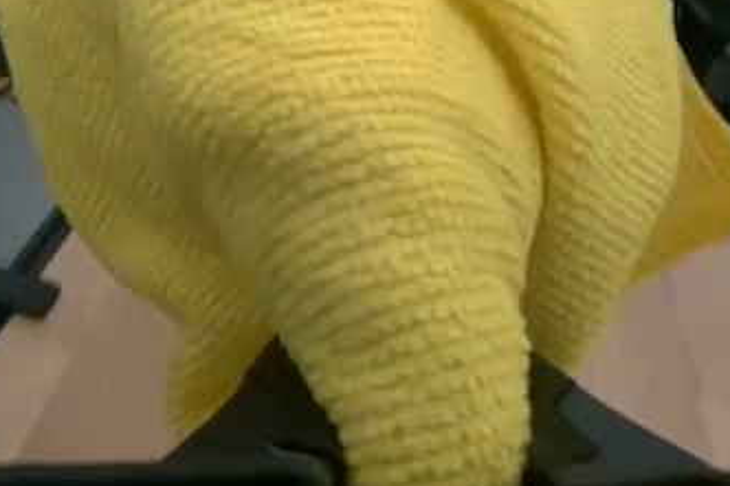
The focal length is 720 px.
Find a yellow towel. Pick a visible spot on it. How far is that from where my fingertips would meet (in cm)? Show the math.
Where the fingertips would meet: pixel (399, 315), depth ≈ 10.9 cm
Yellow towel: pixel (434, 372), depth ≈ 6.6 cm
Forward = object depth - fingertip depth = 6.6 - 10.9 = -4.3 cm
Right of the fingertips ≈ -0.1 cm
Down from the fingertips ≈ -0.2 cm
Distance = √(forward² + right² + down²) = √((-4.3)² + (-0.1)² + (-0.2)²) = 4.3 cm
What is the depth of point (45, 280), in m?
0.42
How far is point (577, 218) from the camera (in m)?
0.09
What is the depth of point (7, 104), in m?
1.99
